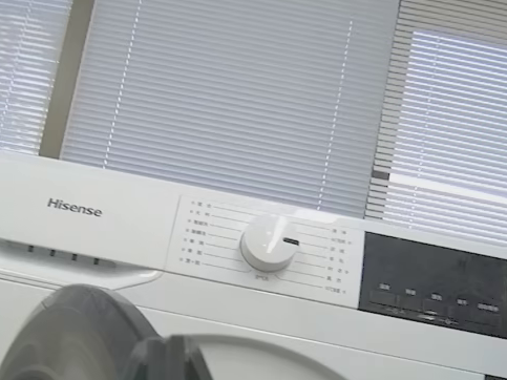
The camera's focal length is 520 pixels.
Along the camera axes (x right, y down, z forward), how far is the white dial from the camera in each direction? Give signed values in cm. 7.9, -1.5, 46.5
